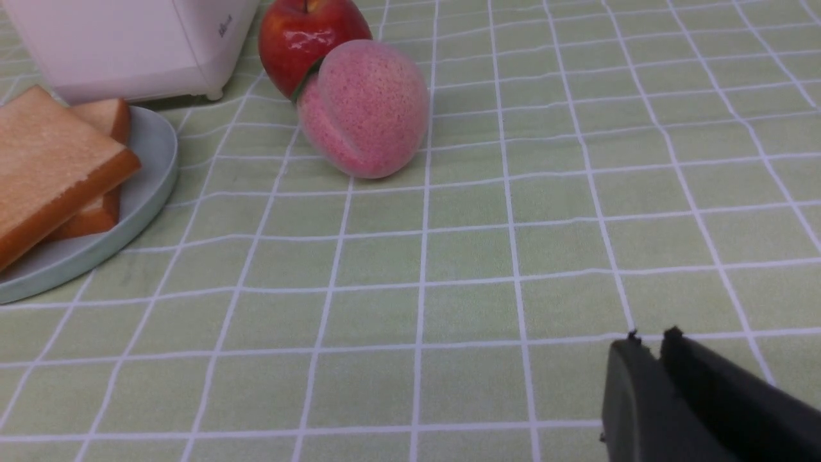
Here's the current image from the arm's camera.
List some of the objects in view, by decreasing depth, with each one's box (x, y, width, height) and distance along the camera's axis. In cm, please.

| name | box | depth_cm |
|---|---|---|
| white toaster | [3, 0, 257, 105] | 41.0 |
| brown bread slice | [44, 99, 87, 143] | 40.8 |
| red apple | [258, 0, 115, 100] | 39.1 |
| brown bread slice | [0, 85, 141, 186] | 35.8 |
| pink peach | [297, 40, 133, 139] | 32.6 |
| gray plate | [0, 107, 178, 197] | 32.4 |

